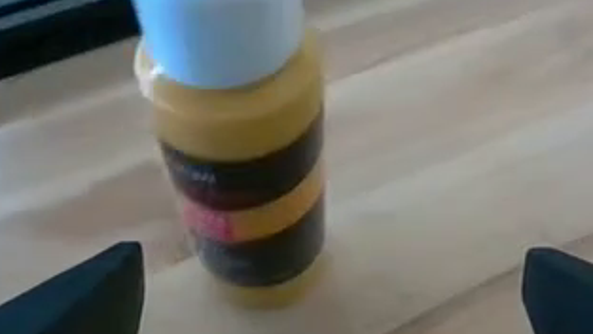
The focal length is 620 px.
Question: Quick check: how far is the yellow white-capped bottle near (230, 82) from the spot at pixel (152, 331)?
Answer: 84 millimeters

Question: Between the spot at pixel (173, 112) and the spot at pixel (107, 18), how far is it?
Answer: 131 millimeters

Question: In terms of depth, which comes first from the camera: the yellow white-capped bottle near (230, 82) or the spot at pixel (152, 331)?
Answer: the yellow white-capped bottle near (230, 82)

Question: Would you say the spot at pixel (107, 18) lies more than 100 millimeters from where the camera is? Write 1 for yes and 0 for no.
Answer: 1

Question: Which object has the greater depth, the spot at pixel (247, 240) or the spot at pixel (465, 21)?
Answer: the spot at pixel (465, 21)

